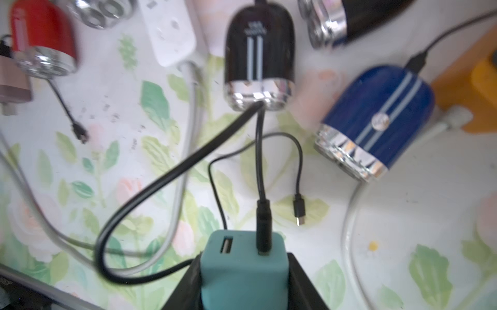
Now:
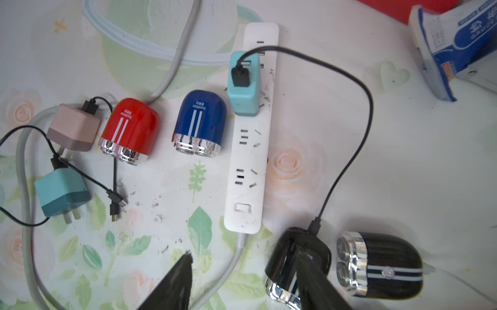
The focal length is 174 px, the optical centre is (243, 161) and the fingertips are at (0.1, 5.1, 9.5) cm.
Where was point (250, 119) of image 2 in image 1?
out of view
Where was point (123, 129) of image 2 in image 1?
[25, 30]
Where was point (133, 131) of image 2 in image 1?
[35, 24]
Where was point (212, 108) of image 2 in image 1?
out of view
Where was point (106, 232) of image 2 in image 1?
[82, 160]
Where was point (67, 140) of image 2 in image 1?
out of view
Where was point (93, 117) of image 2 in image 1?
[9, 59]
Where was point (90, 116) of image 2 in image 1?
[6, 58]
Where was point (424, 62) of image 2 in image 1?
out of view
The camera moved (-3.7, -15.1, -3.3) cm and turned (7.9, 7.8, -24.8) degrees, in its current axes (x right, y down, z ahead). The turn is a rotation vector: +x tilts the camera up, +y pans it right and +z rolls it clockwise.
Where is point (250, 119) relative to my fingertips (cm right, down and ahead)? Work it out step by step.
Same point in image 1: out of view, so can't triangulate
Depth ≈ 19.3 cm
Right of the camera ≈ 0.8 cm
Down from the camera ≈ -4.3 cm
Offset = (right, down, depth) - fingertips = (0.8, -4.3, 19.3) - (0.1, 5.1, 9.5) = (0.7, -9.4, 9.8) cm
If I closed now, would that point be between the fingertips? no
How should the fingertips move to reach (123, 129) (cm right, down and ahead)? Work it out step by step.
Same point in image 1: (25, 30)
Lens distortion: small
Corrected for the turn = (25, 30) rotated by (-7.9, -7.8, 24.8) degrees = (68, -36)
Parallax in y = -36 - 129 = -165 px
Pixels from centre = -36 - 161 = -197 px
Depth = (focal length · move down - pixels from centre · move ahead) / parallax = (174 · (-15.1) - (-197) · (-3.3)) / (-165) = (-2627.4 - 650.1) / (-165) = -3277.5 / (-165) = 19.9 cm
Right of the camera ≈ -13.8 cm
Down from the camera ≈ -3.5 cm
Offset = (right, down, depth) - fingertips = (-13.8, -3.5, 19.9) - (0.1, 5.1, 9.5) = (-13.9, -8.6, 10.4) cm
If I closed now, would that point be between the fingertips? no
